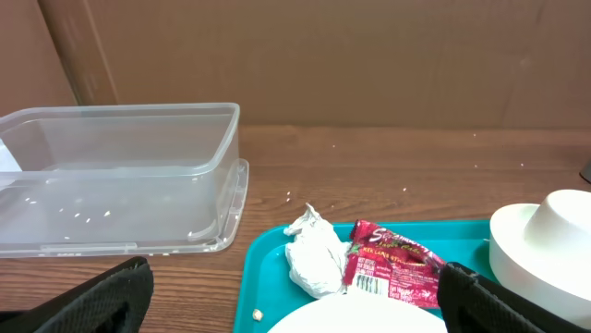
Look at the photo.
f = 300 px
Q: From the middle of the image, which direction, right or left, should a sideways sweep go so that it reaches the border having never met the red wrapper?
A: left
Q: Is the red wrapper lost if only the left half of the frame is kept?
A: yes
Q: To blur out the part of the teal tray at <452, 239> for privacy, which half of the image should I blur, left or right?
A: right
